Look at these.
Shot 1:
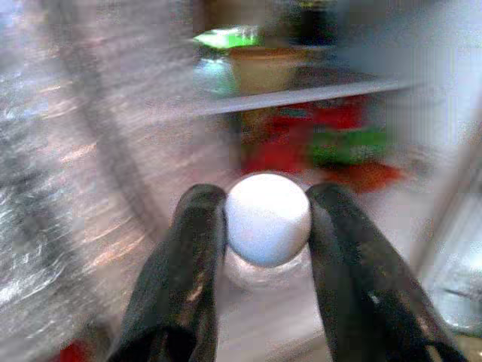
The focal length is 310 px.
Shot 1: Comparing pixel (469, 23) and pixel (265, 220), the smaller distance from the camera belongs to pixel (265, 220).
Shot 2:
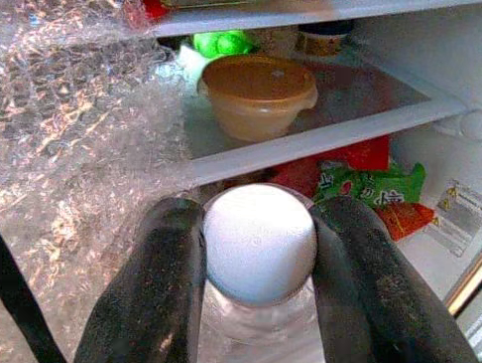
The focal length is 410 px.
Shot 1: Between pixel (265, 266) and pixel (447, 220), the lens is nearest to pixel (265, 266).
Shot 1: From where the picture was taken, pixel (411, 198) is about 21.6 in away.
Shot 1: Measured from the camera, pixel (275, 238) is 3.5 in away.
